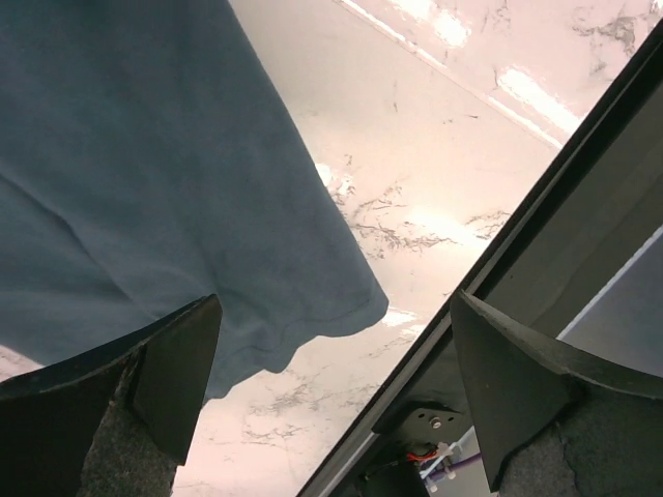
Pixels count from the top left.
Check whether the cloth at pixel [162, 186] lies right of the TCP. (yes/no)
no
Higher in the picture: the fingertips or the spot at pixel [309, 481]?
the fingertips
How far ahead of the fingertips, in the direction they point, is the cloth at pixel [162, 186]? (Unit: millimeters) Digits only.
73
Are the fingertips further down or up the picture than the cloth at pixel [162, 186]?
down
